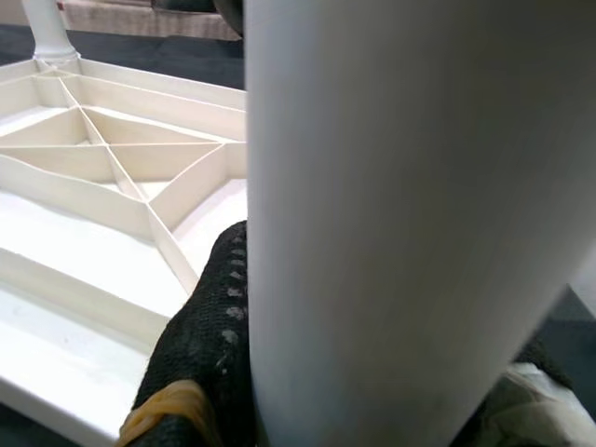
Compare the depth of the spot at <2, 318> and the spot at <143, 246>; which is closer to the camera?
spot at <2, 318>
How far is the spot at <155, 87> from me, looking through this camera, in cm? Digits only.
33.6
Depth of the spot at <195, 212> from the viewer, in cm? Digits only.
23.2
If you stretched a string from the spot at <195, 212> straight to the spot at <104, 102>, how long would it be, in cm? Digits only.
19.3
Find which of the spot at <219, 266> and the spot at <440, 101> lies farther from the camera.
spot at <219, 266>
At what distance from the camera does the spot at <104, 102> appear, in cm? Digits only.
34.7
